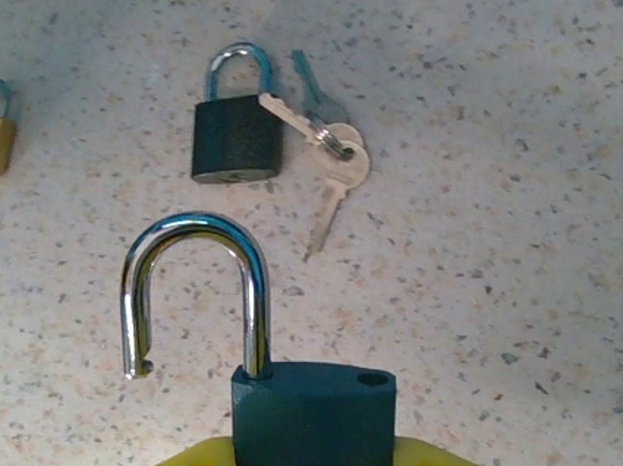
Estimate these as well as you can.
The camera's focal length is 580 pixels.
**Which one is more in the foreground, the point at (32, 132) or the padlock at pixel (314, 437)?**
The padlock at pixel (314, 437), it seems.

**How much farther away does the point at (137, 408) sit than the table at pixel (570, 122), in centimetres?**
It's 3.1 centimeters deeper.

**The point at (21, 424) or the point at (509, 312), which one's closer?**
The point at (509, 312) is nearer.

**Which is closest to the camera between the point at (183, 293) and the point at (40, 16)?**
It looks like the point at (183, 293) is nearer.

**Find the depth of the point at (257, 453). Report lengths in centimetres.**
I'd say 8.4 centimeters.

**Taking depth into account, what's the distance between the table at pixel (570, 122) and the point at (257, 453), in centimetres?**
~14.2 centimeters

